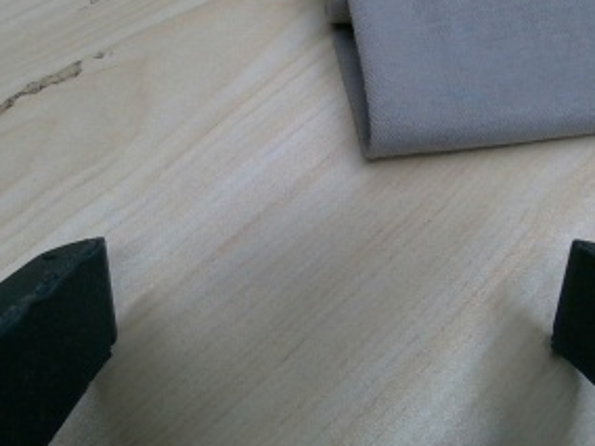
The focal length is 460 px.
Q: Please tell me the depth of the point at (428, 70) as seen from the camera. Tell me briefly.
A: Estimated at 11.7 cm.
Q: Does this frame include the table?
A: yes
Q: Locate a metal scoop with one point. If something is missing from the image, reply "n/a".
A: n/a
